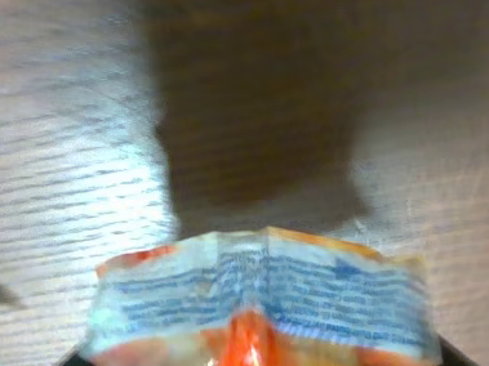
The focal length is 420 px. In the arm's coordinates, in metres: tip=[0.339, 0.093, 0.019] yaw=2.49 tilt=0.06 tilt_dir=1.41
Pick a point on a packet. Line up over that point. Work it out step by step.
Packet: pixel (267, 321)
Spot straight below the gripper: (244, 250)
Error right in the image ≈ 0.003 m
Error up in the image ≈ 0.026 m, ignoring height (the point only appears below the landing spot because of the viewpoint)
Image right, in the arm's axes = (cos(yaw), sin(yaw)) = (cos(2.49), sin(2.49)) = (-0.795, 0.606)
Image up, in the arm's axes = (-sin(yaw), cos(yaw)) = (-0.606, -0.795)
Move = error right * image right + error up * image up = 0.003 * (-0.795, 0.606) + 0.026 * (-0.606, -0.795) = (-0.018, -0.019) m
Goal = tip + move = (0.339, 0.093) + (-0.018, -0.019) = (0.321, 0.074) m
Distance to move = sqrt((-0.018)^2 + (-0.019)^2) = 0.026 m
Already lined up (within 0.02 m)? 0.026 >= 0.02, so no
